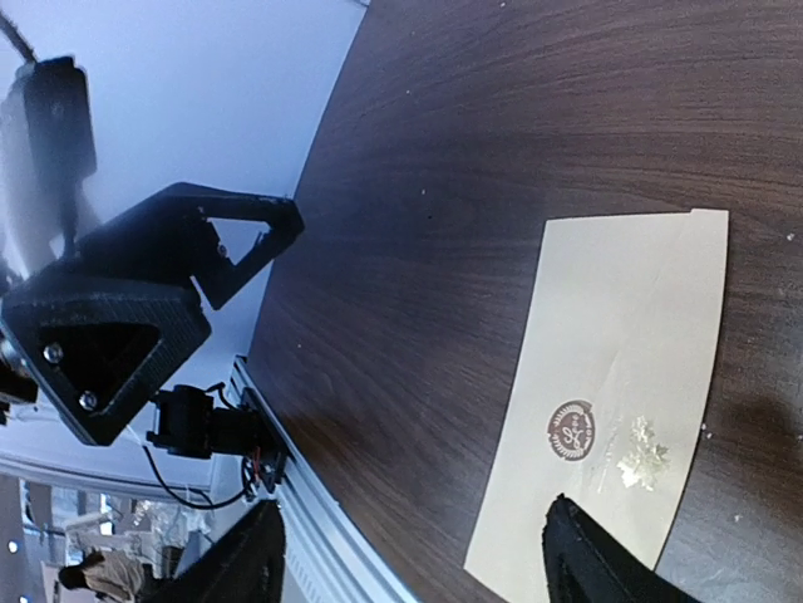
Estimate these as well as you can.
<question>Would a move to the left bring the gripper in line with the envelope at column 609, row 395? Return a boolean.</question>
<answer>False</answer>
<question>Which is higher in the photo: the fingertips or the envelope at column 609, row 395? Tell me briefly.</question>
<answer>In the photo, the envelope at column 609, row 395 appears higher than the fingertips.</answer>
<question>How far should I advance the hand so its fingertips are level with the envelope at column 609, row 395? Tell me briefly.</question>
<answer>About 9.1cm, forward only.</answer>
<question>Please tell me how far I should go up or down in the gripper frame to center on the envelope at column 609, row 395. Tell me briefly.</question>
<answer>The gripper should go 3.1cm down.</answer>
